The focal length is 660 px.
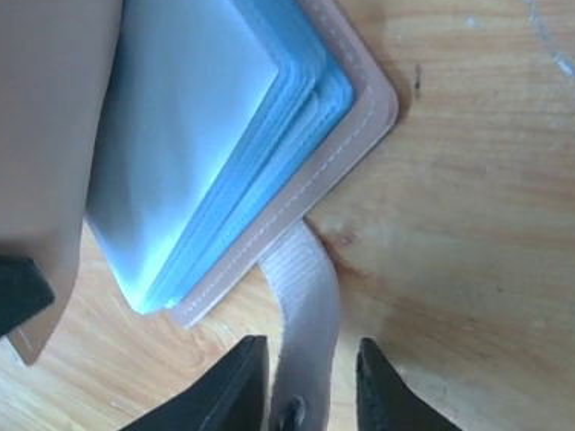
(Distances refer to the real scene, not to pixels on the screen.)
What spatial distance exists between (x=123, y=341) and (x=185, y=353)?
0.125 feet

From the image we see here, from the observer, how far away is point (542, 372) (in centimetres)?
11.9

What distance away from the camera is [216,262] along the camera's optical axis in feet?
0.528

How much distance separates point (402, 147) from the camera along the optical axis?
126mm

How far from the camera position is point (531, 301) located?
0.117 meters

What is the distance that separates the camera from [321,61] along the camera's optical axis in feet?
0.389

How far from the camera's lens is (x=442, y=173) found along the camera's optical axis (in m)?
0.122

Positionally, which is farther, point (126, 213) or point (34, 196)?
point (126, 213)

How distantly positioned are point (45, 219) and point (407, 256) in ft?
0.248

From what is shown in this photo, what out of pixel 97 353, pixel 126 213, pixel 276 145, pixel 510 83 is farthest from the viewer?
pixel 97 353

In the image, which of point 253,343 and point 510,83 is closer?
point 510,83

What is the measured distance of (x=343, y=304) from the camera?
150mm

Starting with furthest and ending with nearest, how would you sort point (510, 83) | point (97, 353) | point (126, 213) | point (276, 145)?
point (97, 353) → point (126, 213) → point (276, 145) → point (510, 83)

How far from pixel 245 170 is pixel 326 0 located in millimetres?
36

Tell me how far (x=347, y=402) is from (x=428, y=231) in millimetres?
56

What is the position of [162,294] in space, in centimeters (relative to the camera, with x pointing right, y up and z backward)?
(-3.1, -2.0, -16.6)

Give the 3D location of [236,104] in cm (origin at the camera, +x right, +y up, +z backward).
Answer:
(-0.9, 2.0, -12.4)

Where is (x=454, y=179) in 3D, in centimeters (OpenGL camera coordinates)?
(3.1, 0.7, -12.1)

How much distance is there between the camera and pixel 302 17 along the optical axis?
0.123m

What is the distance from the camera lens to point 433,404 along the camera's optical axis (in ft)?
0.463

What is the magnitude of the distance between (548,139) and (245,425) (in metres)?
0.066

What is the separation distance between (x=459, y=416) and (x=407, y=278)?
0.032m

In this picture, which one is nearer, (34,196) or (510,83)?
(510,83)
